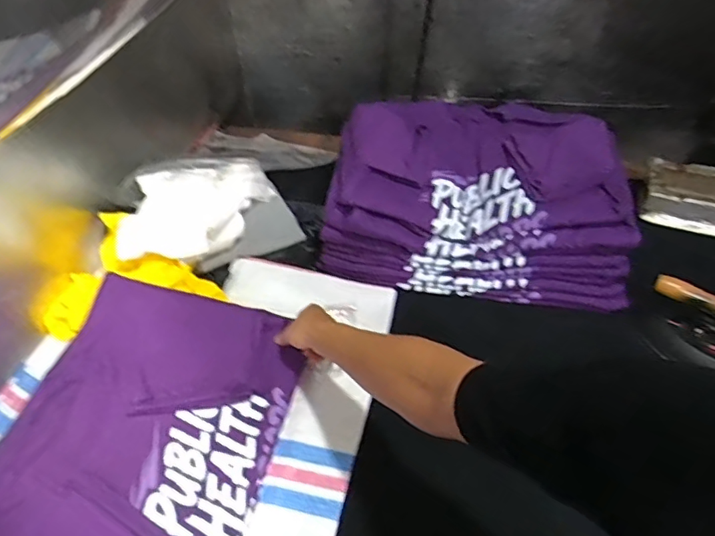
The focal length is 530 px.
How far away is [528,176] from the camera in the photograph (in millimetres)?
950

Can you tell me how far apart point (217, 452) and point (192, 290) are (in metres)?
0.276

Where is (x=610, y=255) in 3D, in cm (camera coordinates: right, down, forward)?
(43.2, -2.2, 90.3)

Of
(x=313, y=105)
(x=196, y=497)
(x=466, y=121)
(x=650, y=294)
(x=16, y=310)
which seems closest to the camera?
(x=196, y=497)

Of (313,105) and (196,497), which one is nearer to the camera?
(196,497)

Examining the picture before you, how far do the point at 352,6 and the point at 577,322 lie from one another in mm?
950

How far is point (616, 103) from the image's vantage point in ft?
5.350

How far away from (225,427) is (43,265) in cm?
43.5

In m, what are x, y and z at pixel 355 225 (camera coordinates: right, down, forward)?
(-0.004, -0.073, 0.913)

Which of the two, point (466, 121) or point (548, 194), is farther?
point (466, 121)

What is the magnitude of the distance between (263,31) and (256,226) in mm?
661

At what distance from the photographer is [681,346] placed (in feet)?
2.960

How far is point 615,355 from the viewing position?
0.950m

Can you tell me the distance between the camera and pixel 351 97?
1.540 metres

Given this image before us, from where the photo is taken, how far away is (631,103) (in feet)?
5.331

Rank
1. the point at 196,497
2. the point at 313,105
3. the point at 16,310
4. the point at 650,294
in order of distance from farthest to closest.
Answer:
the point at 313,105 → the point at 650,294 → the point at 16,310 → the point at 196,497

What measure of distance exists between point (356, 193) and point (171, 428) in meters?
0.464

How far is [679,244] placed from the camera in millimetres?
1123

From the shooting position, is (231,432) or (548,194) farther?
(548,194)

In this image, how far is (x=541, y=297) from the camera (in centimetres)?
95.3

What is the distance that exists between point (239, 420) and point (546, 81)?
1295 mm

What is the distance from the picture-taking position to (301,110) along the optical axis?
1.593m

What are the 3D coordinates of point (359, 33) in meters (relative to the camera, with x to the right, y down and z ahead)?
(0.006, -0.625, 1.404)
